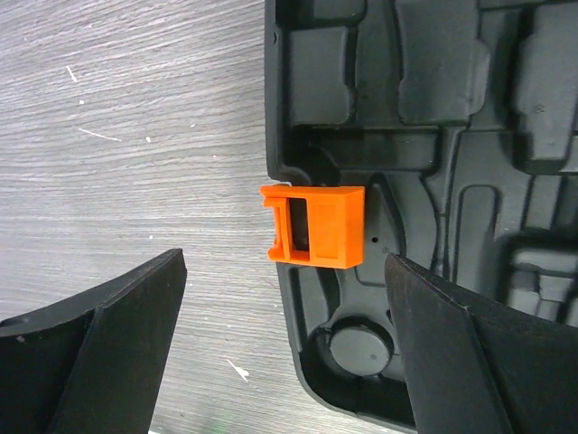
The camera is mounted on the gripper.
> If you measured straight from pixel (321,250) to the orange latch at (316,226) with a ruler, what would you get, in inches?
0.4 in or so.
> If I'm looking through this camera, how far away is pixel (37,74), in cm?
It's roughly 23.9 cm from the lens.
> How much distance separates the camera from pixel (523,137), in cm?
That's 13.2 cm.
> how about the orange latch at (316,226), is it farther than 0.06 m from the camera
Yes
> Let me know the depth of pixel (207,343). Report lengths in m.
Looks like 0.282 m.
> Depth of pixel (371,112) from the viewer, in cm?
Pixel (371,112) sits about 15.5 cm away.
